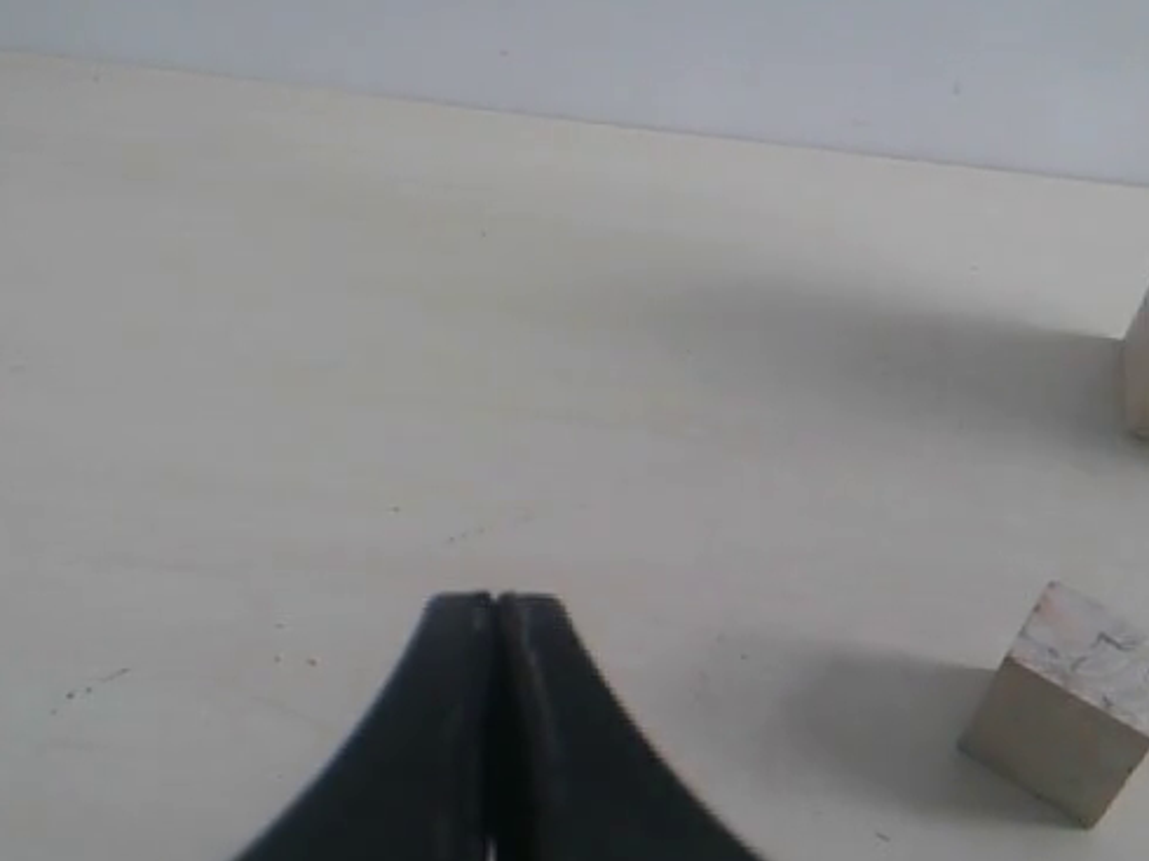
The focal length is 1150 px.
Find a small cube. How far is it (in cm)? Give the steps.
Location: (1077, 697)
Opposite edges: (1024, 786), (1125, 623)
Size in pixels = √((1125 - 1024)² + (786 - 623)²) = 192 px
Real size ≈ 5.2 cm
Distance = focal length × real size / size in pixels = 1150 × 5.2 / 192 = 31.1 cm
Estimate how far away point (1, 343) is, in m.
0.435
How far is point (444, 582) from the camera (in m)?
0.359
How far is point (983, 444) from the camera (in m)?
0.446
